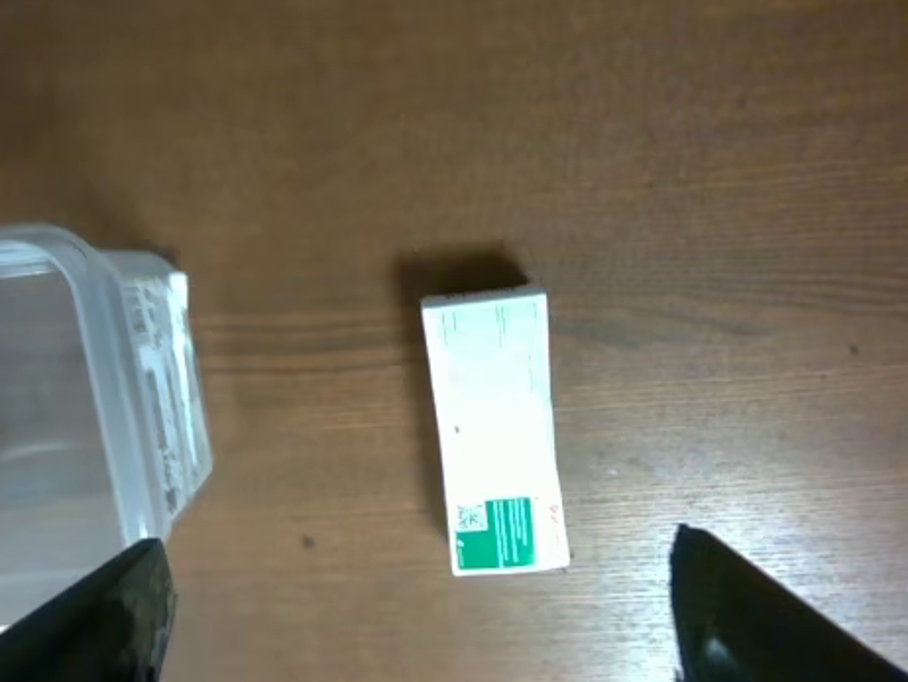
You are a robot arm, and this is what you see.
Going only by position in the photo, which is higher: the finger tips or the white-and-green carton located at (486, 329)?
the white-and-green carton located at (486, 329)
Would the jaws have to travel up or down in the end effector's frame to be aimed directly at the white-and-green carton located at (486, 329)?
down
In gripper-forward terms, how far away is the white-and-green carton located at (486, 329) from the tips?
0.166 m
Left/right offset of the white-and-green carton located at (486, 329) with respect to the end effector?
0.036 m to the right
